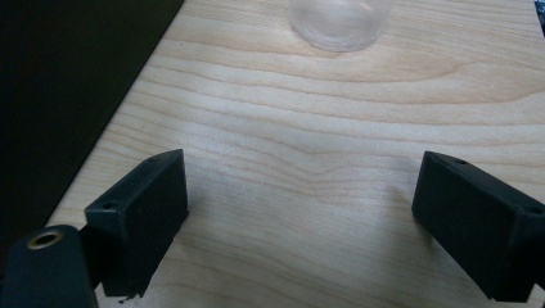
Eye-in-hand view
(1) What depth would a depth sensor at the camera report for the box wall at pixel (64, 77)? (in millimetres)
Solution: 93
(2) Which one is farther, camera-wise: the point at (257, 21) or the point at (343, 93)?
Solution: point at (257, 21)
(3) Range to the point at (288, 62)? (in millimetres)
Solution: 133
